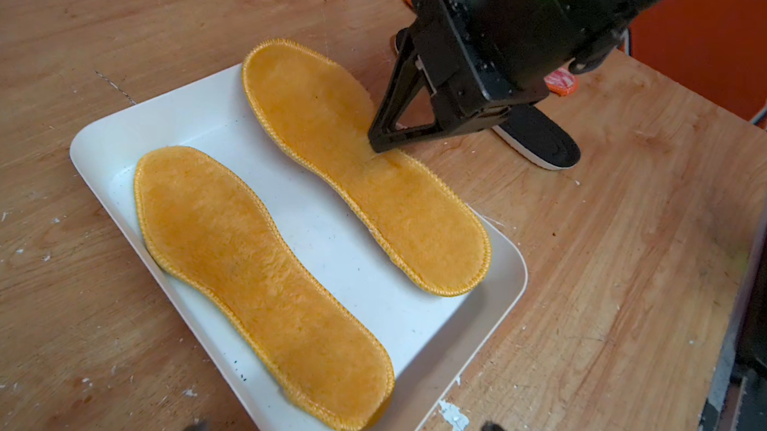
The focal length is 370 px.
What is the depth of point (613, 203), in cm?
34.4
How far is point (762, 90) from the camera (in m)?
0.483
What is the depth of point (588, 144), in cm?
38.8
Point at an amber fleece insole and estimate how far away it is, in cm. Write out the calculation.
Pixel: (210, 233)
Edge pixels: (140, 160), (380, 407)
Size in pixels = sqrt((380 - 140)^2 + (407 - 160)^2) = 344 px
Actual size: about 23.3 cm
Distance = focal length * actual size / size in pixels = 370 * 23.3 / 344 = 25.1 cm
